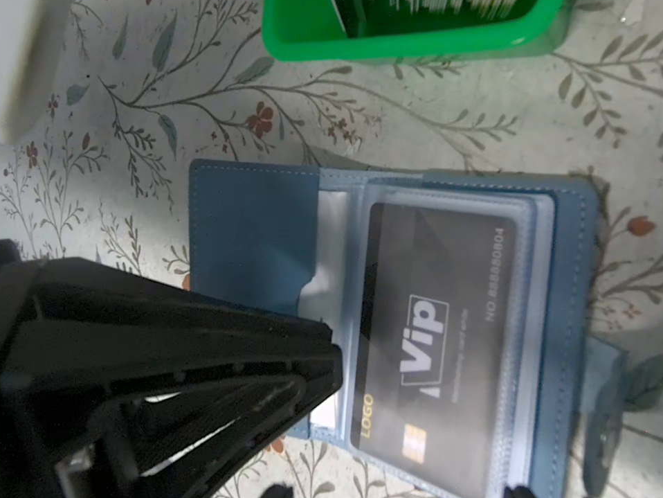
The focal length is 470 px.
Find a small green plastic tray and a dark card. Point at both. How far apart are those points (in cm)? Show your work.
Small green plastic tray: pixel (304, 34), depth ~ 15.3 cm
Dark card: pixel (438, 253), depth ~ 15.3 cm
Difference across the image ~ 8.0 cm
Depth difference = 15.3 - 15.3 = 0.0 cm
Distance = sqrt(difference across the image**2 + depth difference**2) = sqrt(8.0**2 + 0.0**2) = 8.0 cm
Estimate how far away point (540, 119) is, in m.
0.14
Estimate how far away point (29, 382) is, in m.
0.09
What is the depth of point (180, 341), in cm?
11.7
